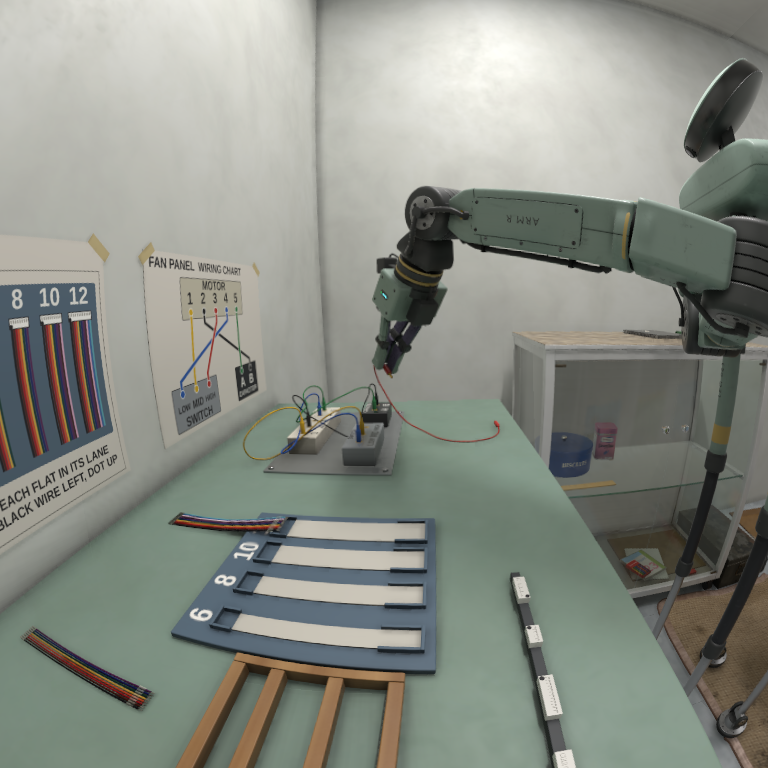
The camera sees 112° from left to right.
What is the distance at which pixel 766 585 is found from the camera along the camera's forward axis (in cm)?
86.6

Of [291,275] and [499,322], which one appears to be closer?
[291,275]

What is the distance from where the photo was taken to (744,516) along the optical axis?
1324 millimetres

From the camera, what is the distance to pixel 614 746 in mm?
129

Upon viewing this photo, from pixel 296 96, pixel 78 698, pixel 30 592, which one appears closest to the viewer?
pixel 78 698

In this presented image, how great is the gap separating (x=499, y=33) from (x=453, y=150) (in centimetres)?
65.6

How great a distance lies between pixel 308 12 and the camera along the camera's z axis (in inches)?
43.16

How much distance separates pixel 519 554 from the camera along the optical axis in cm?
34.3

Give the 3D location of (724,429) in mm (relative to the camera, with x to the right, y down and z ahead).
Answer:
(734, 98, 623)

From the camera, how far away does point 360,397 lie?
152.7 cm

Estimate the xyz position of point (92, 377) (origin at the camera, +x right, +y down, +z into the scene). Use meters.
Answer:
(-0.352, -0.008, 0.386)

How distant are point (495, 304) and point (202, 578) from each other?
1.323 m

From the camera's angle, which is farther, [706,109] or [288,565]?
[706,109]

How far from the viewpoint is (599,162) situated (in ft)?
4.043

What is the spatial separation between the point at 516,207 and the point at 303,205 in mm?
1056

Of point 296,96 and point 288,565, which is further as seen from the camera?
point 296,96

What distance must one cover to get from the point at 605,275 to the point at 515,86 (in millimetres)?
849

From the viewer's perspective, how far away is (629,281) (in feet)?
4.323

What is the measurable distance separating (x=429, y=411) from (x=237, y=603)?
25.29 inches

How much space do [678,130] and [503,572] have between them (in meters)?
1.936

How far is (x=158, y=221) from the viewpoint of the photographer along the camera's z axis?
19.77 inches

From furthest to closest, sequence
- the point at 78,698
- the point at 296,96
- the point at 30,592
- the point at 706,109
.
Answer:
1. the point at 296,96
2. the point at 706,109
3. the point at 30,592
4. the point at 78,698

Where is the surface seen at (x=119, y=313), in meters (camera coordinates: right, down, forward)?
(-0.350, -0.093, 0.435)
